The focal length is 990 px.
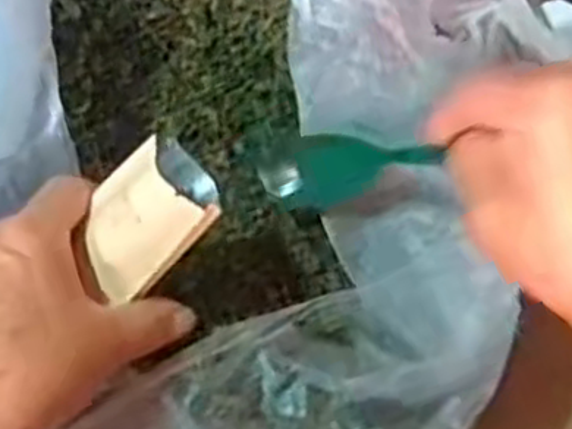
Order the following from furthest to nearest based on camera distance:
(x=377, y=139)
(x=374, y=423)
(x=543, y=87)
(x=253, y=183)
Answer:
(x=253, y=183) → (x=377, y=139) → (x=374, y=423) → (x=543, y=87)

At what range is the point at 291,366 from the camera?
425 mm

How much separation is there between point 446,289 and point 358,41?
0.122 meters

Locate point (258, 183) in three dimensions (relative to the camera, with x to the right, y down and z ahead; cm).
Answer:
(-1.4, -1.6, 51.0)

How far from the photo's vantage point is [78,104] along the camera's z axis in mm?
524

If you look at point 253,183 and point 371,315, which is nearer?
point 371,315

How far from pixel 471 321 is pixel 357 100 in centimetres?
11.4

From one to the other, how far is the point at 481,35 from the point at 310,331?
152 millimetres

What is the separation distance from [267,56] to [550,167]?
219 millimetres

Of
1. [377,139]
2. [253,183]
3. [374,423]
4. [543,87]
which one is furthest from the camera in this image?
[253,183]

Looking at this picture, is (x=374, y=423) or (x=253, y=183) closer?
(x=374, y=423)

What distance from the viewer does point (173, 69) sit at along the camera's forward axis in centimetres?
53.7

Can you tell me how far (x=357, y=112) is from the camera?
469 mm

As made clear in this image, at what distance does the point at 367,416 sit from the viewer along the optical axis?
42.0 centimetres

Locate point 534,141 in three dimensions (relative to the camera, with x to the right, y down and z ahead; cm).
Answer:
(7.8, -2.4, 32.7)

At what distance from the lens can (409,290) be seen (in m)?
0.453

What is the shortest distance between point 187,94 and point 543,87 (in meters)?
0.243

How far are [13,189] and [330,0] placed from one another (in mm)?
174

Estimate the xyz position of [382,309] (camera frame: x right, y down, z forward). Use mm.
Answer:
(42, 42, 451)

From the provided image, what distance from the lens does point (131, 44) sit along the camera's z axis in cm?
54.3

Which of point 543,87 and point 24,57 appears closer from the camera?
point 543,87

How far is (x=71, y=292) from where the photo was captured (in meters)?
0.370

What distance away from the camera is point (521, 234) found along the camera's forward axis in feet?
1.093
